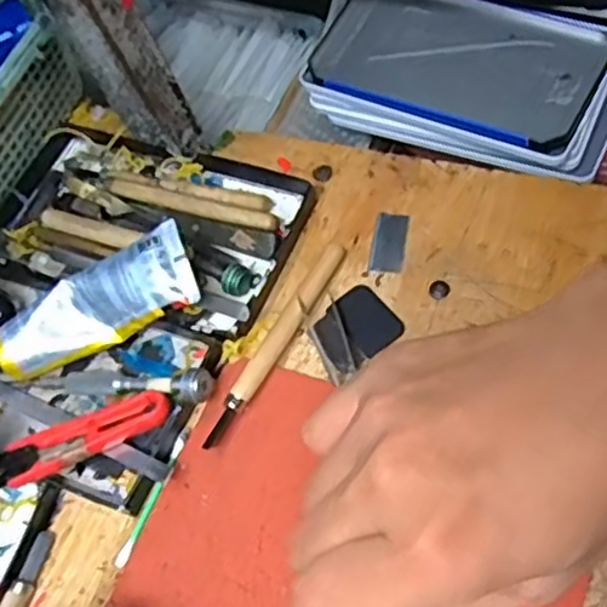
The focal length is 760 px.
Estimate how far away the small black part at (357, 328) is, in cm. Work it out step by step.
Opposite edges: (327, 372), (398, 317)
True size across the view ≈ 4.8 cm
Size in pixels = √((398 - 327)² + (372 - 317)²) = 90 px
Depth = focal length × true size / size in pixels = 760 × 4.8 / 90 = 40.5 cm
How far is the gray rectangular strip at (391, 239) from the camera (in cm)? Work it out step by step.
Opposite edges: (392, 213), (383, 273)
True size across the view ≈ 3.4 cm
Size in pixels = √((392 - 383)² + (273 - 213)²) = 61 px
Depth = focal length × true size / size in pixels = 760 × 3.4 / 61 = 42.4 cm
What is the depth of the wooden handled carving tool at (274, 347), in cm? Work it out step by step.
Opposite edges: (340, 246), (205, 449)
True size across the view ≈ 12.7 cm
Size in pixels = √((340 - 205)² + (449 - 246)²) = 244 px
Depth = focal length × true size / size in pixels = 760 × 12.7 / 244 = 39.6 cm
